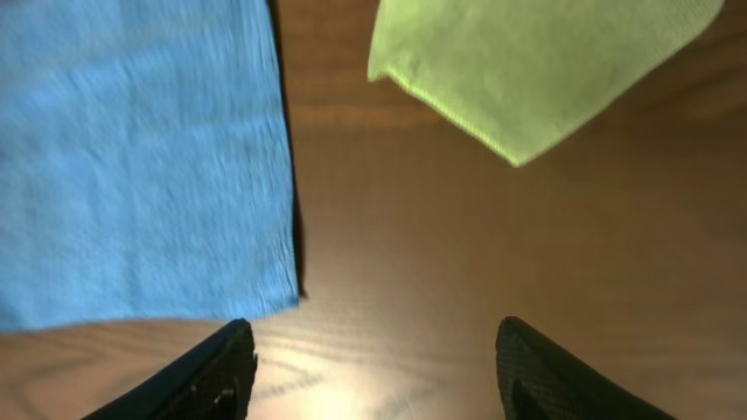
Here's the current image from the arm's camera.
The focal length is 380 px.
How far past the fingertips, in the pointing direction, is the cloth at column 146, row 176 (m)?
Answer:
About 0.218 m.
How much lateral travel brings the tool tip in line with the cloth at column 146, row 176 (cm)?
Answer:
Something like 18.5 cm left.
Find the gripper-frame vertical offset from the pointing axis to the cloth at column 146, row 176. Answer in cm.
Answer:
It's 3.3 cm down.
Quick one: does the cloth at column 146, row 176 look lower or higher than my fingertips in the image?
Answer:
The cloth at column 146, row 176 is higher in the image.
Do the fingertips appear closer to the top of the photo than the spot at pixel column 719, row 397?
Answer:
Yes.
